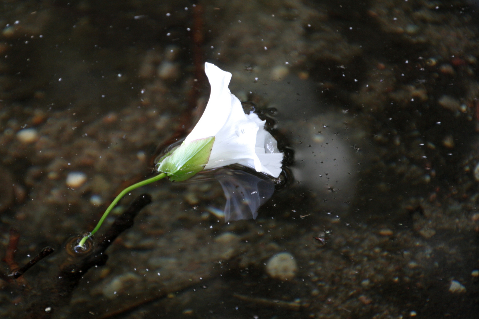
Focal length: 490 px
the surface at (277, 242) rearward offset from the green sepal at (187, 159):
33 millimetres
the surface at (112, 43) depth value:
218 millimetres
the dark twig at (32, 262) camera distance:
213 millimetres
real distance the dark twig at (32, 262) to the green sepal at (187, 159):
87 millimetres
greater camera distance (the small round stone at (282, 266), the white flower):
the small round stone
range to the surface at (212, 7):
221 millimetres
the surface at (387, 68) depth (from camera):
227 millimetres
